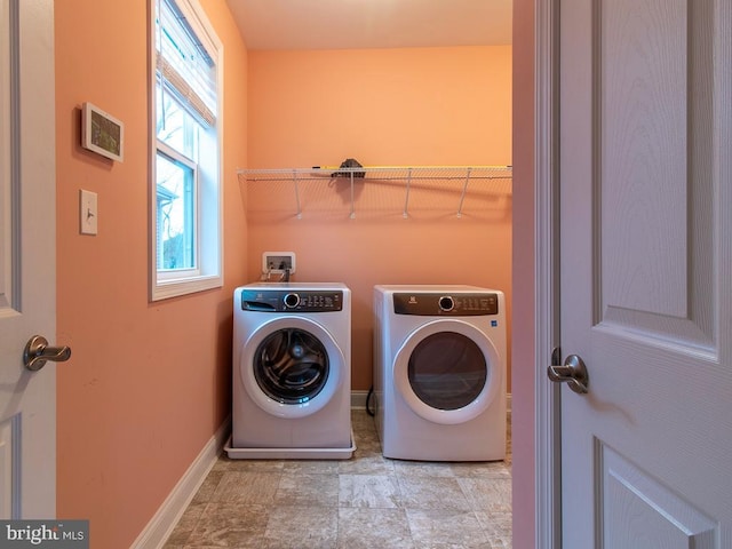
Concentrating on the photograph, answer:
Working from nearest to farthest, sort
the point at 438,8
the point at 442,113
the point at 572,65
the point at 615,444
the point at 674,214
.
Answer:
1. the point at 674,214
2. the point at 615,444
3. the point at 572,65
4. the point at 438,8
5. the point at 442,113

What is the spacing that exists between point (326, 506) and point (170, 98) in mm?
1950

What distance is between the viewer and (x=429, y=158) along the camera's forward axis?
2.37 metres

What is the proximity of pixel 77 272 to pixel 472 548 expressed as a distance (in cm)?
160

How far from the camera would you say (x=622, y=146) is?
1.83 ft

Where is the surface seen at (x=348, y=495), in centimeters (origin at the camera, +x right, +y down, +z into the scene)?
(-8, 101, 148)

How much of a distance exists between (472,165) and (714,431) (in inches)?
87.3

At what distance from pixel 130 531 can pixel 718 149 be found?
169 centimetres

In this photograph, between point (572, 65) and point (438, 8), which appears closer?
point (572, 65)

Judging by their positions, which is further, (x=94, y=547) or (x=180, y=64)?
(x=180, y=64)

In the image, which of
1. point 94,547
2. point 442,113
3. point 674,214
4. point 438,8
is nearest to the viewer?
point 674,214

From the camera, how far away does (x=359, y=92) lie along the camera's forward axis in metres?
2.35

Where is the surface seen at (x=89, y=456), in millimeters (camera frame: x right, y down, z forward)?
(-752, 497, 882)

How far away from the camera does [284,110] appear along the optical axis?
234 centimetres

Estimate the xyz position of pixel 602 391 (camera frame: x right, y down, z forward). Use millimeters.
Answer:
(435, 216, 597)

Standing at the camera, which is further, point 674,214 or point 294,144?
point 294,144

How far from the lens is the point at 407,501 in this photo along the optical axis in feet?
4.78

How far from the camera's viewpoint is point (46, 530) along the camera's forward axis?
626 mm

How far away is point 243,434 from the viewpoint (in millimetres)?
1738

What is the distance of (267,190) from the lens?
2348mm

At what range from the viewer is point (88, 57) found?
87 centimetres

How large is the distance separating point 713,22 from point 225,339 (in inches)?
81.2

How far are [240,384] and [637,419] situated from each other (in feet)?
5.52
